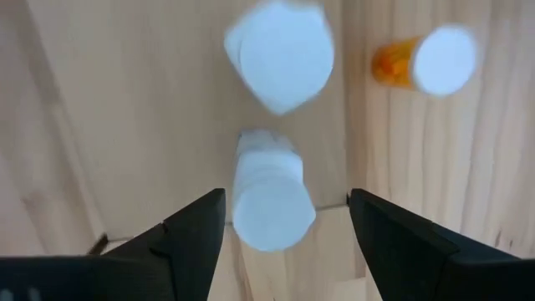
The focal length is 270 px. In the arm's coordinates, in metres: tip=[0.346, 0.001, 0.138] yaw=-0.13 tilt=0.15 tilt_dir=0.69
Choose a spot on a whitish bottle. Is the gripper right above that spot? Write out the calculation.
Whitish bottle: at (272, 196)
Spot straight below the gripper: (289, 189)
Gap right in the image: about -0.008 m
Gap up in the image: about -0.003 m
Image right, in the arm's axes = (cos(yaw), sin(yaw)) = (cos(-0.13), sin(-0.13)) = (0.992, -0.130)
Image up, in the arm's axes = (-sin(yaw), cos(yaw)) = (0.130, 0.992)
Move = gap right * image right + gap up * image up = -0.008 * (0.992, -0.130) + (-0.003) * (0.130, 0.992) = (-0.008, -0.002) m
Goal = tip + move = (0.346, 0.001) + (-0.008, -0.002) = (0.338, -0.001) m
Length of the move = sqrt((-0.008)^2 + (-0.002)^2) = 0.008 m
Lined up (within 0.02 m)? 0.008 < 0.02, so yes
